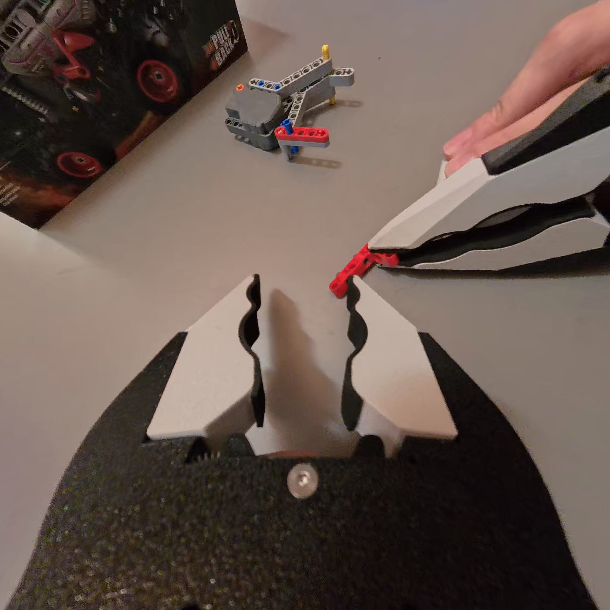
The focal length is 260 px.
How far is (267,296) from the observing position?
169 mm

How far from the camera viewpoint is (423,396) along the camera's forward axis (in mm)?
71

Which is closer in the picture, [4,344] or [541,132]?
[541,132]

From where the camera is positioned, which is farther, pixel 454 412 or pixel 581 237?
pixel 581 237

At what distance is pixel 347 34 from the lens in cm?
24.3

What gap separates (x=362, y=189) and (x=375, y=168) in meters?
0.02

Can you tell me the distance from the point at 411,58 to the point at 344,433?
0.30 meters

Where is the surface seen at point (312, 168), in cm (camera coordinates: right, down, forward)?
(0.6, -10.5, 19.8)

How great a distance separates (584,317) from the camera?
0.14m

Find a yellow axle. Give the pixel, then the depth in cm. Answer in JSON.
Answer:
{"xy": [327, 56], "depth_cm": 18.4}

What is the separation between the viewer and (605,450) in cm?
11.7

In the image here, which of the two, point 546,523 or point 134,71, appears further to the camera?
point 134,71

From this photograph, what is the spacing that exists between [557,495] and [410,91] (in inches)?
10.86

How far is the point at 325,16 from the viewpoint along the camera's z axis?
257 mm

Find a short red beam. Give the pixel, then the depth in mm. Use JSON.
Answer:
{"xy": [303, 133], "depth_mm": 176}

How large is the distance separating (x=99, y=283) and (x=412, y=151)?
0.829 ft

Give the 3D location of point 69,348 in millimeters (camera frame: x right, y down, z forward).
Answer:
(-163, 30, 177)

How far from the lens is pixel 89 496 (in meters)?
0.05

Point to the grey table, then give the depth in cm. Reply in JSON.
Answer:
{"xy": [165, 264], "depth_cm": 18.9}

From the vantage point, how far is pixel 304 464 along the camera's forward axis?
0.173ft
